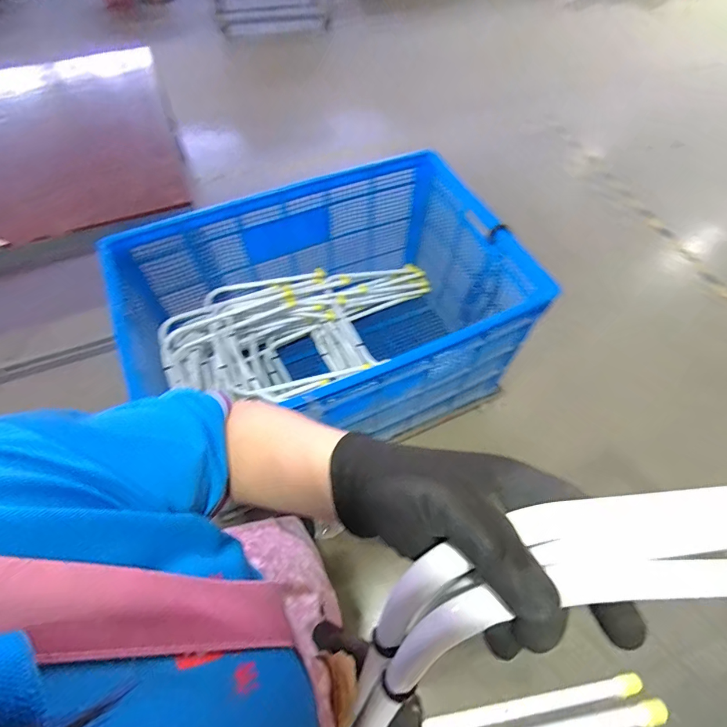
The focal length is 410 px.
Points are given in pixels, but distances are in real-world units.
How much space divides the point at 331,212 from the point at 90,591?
1.340 meters

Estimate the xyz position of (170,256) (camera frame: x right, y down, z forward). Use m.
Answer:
(-0.568, -0.313, 1.218)

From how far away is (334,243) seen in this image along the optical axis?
1495 millimetres

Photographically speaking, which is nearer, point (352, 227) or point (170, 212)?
point (170, 212)

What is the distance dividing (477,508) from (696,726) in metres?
1.615

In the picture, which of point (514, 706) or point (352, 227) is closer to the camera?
point (514, 706)

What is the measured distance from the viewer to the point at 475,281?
145.7 cm

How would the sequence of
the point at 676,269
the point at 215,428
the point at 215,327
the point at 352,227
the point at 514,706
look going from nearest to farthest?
the point at 215,428, the point at 514,706, the point at 215,327, the point at 352,227, the point at 676,269

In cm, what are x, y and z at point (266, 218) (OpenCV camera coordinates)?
(-29.5, -44.2, 126.4)

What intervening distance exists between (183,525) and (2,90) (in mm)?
2242

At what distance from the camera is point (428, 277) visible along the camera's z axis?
5.563 ft

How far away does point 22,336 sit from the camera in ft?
5.590

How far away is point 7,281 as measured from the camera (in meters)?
1.765

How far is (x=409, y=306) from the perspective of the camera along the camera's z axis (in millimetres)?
1673

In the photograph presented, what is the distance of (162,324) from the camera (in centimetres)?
132.1

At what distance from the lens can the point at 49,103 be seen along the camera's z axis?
1.539m

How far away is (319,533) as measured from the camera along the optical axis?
122.5 centimetres

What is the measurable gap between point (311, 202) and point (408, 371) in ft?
2.159

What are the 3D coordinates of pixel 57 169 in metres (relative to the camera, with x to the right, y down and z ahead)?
(-0.897, -0.567, 1.212)

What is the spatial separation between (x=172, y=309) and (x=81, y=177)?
0.437 metres

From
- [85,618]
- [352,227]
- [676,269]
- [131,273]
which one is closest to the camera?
[85,618]

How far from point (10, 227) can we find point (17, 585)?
154.5 cm

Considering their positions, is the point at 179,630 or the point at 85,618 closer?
the point at 85,618
